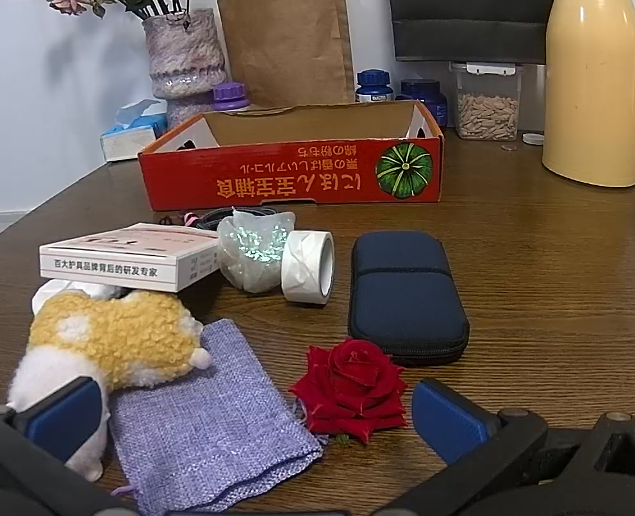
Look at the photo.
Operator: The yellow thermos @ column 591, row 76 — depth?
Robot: 47.2 cm.
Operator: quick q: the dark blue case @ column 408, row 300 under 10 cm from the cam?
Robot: Nope.
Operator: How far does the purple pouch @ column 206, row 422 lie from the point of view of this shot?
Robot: 23.8 cm.
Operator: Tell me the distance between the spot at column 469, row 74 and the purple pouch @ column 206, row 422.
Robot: 64.3 cm.
